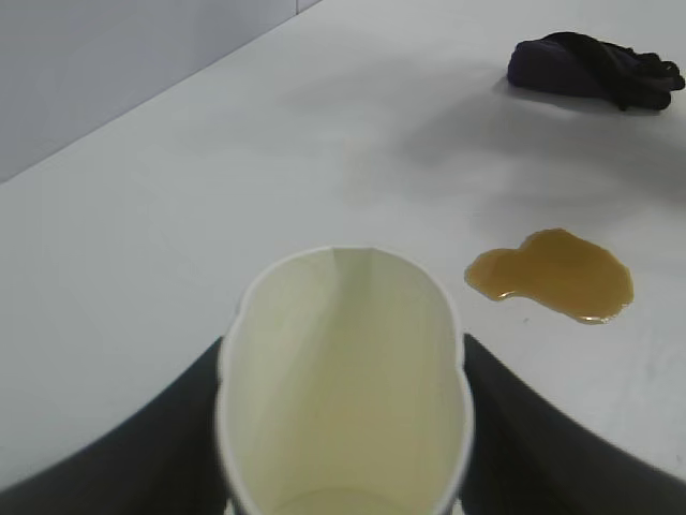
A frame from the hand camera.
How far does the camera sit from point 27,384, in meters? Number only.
0.240
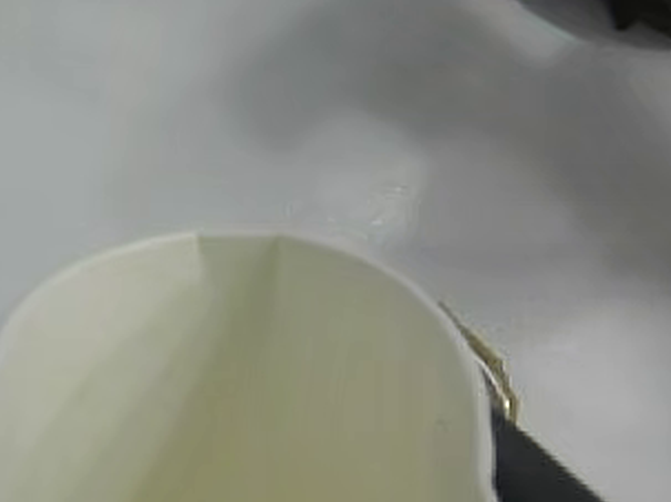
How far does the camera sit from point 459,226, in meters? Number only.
0.388
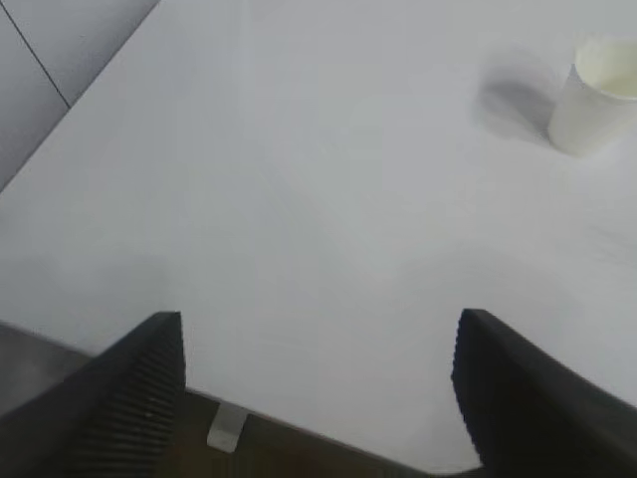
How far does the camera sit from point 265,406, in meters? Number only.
0.349
